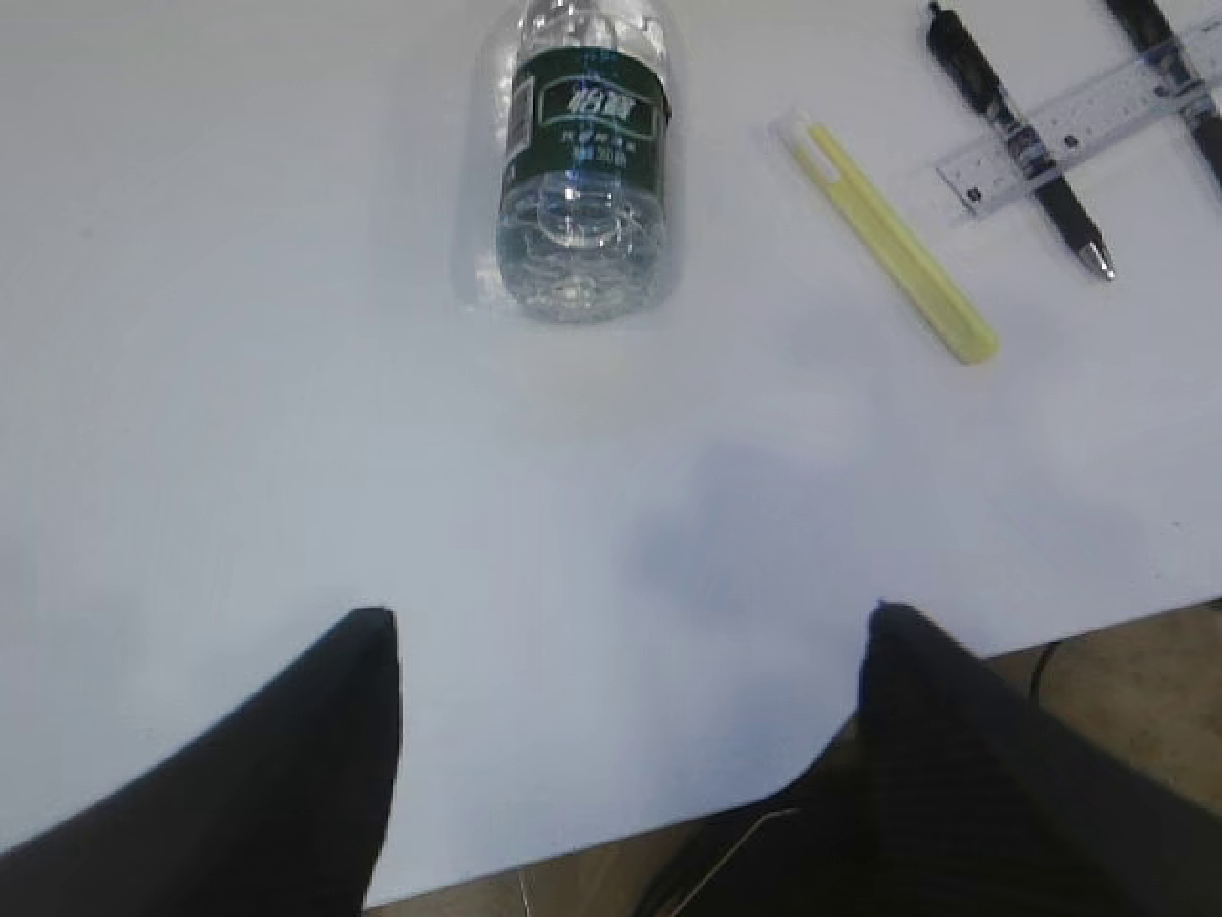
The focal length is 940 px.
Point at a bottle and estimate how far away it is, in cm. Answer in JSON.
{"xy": [583, 182], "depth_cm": 31.8}
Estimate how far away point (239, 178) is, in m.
0.382
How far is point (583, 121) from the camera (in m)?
0.326
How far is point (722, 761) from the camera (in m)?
0.310
